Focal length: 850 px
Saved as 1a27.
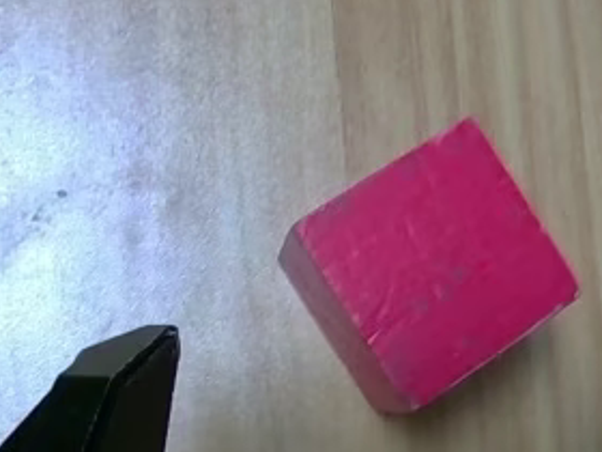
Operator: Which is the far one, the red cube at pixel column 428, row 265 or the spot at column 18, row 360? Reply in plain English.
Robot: Out of the red cube at pixel column 428, row 265 and the spot at column 18, row 360, the one further from the camera is the spot at column 18, row 360.
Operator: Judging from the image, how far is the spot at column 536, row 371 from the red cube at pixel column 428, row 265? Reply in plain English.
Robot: The actual distance between the spot at column 536, row 371 and the red cube at pixel column 428, row 265 is close to 50mm.
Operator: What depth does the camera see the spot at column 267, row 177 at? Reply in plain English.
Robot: Along the camera's viewing axis, the spot at column 267, row 177 is 188mm out.
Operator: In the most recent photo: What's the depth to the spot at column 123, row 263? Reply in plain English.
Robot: The distance between the camera and the spot at column 123, row 263 comes out to 180mm.
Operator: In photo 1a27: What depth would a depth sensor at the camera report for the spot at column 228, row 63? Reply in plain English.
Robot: The range from the camera to the spot at column 228, row 63 is 193mm.
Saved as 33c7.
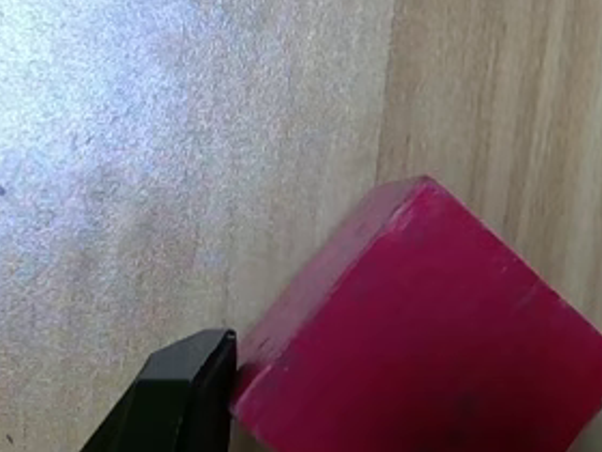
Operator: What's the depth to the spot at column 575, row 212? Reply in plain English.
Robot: The distance from the camera to the spot at column 575, row 212 is 151mm.
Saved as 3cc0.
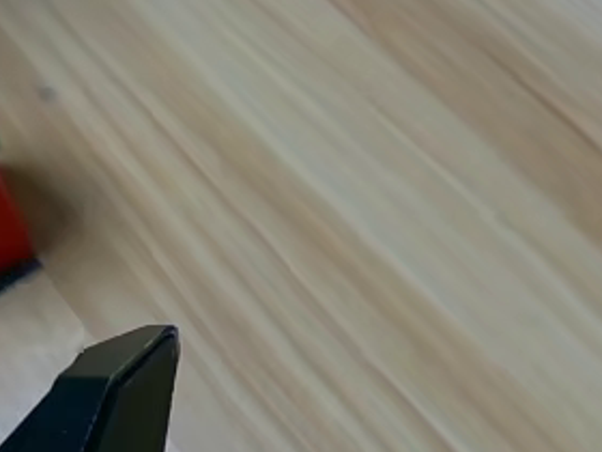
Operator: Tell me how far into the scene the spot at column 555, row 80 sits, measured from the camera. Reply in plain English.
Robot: Seen from the camera, the spot at column 555, row 80 lies at a depth of 285mm.
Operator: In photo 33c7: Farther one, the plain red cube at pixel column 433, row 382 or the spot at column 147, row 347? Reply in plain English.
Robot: As for the plain red cube at pixel column 433, row 382 and the spot at column 147, row 347, the farther away is the spot at column 147, row 347.
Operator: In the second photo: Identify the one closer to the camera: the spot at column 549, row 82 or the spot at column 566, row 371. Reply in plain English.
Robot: Between the spot at column 566, row 371 and the spot at column 549, row 82, the nearer to the camera turns out to be the spot at column 566, row 371.
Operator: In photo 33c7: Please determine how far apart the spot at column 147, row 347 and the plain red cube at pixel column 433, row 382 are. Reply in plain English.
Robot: A straight line from the spot at column 147, row 347 to the plain red cube at pixel column 433, row 382 would be 54mm long.
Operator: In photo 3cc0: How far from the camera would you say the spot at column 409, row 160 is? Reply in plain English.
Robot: Seen from the camera, the spot at column 409, row 160 lies at a depth of 270mm.
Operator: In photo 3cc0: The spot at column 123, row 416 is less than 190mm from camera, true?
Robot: Yep.
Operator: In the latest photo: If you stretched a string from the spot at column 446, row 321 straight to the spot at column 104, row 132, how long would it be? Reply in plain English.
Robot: From the spot at column 446, row 321 to the spot at column 104, row 132 it is 126mm.
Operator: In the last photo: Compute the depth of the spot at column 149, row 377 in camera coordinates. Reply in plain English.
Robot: Looking through the camera, the spot at column 149, row 377 is about 111mm away.
